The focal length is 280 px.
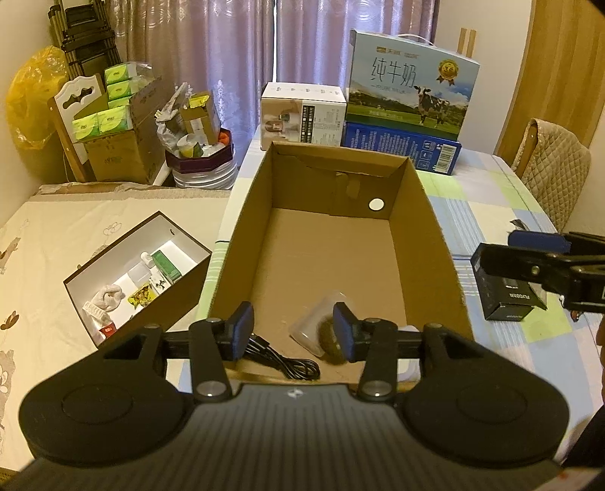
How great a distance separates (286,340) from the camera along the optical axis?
1.047 feet

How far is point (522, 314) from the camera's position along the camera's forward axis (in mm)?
314

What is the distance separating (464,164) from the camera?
0.664 meters

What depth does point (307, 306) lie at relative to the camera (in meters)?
0.354

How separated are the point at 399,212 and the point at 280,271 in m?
0.206

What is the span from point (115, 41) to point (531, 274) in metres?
2.086

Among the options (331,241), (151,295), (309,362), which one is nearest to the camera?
(309,362)

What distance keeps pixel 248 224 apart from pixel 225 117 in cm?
148.3

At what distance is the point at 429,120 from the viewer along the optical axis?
524 mm

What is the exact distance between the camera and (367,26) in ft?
3.705

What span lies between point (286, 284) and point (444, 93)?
49.8 centimetres

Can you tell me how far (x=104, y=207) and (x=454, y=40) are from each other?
5.361 ft

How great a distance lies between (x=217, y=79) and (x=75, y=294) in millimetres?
1371

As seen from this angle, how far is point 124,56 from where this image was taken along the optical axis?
1250mm

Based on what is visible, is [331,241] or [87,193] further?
[87,193]

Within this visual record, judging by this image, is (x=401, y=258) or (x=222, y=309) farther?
(x=401, y=258)

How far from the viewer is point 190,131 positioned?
101.4 centimetres

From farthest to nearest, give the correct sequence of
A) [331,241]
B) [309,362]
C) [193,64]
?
[193,64] → [331,241] → [309,362]

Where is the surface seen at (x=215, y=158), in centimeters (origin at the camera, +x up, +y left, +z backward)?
(32.2, 31.9, -106.9)

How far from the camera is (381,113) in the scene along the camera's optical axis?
53.1cm

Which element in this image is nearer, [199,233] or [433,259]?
[433,259]

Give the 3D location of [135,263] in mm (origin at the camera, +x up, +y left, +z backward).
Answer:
(-67, 441, -693)

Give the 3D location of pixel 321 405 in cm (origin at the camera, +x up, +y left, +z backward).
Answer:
(-3.7, -0.6, -5.5)
